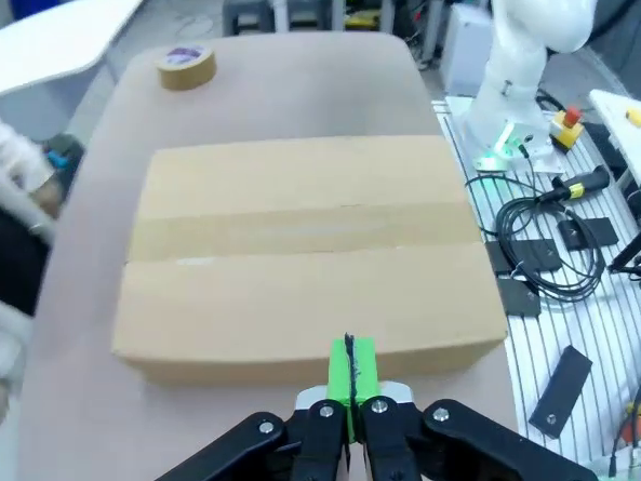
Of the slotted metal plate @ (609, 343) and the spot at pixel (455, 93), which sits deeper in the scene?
the spot at pixel (455, 93)
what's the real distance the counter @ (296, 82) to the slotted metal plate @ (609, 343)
73.2 centimetres
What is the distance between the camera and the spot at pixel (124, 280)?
33.9 centimetres
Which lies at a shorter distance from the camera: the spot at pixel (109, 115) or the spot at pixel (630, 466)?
the spot at pixel (630, 466)
